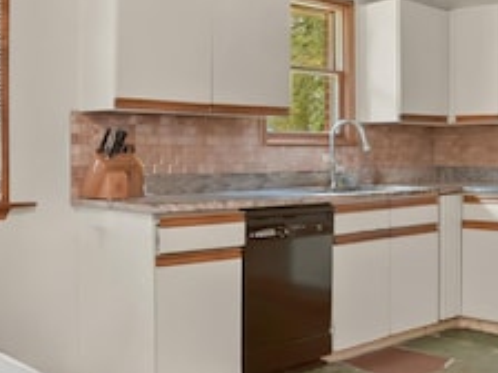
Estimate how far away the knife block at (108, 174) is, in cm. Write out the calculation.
Opposite edges: (83, 177), (144, 177)
Physical span ≈ 29.1 cm
Span in the image = 144 − 83 = 61 px
Focal length ≈ 770 px
Distance = focal length × physical span ÷ span in the image = 770 × 29.1 ÷ 61 = 367.3 cm
